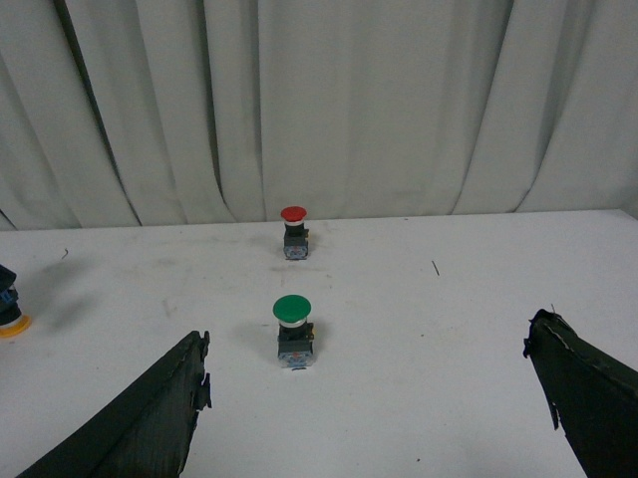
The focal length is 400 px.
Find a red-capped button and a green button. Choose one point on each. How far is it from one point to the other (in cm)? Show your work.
Red-capped button: at (295, 213), depth: about 57.7 cm
Green button: at (291, 309), depth: about 39.4 cm
Offset across the image: about 10.9 cm
Depth offset = 57.7 - 39.4 = 18.3 cm
Straight-line distance = sqrt(offset across the image^2 + depth offset^2) = sqrt(10.9^2 + 18.3^2) = 21.3 cm
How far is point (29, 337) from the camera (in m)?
0.486
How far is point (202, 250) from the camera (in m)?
0.643
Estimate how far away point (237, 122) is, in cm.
59.2
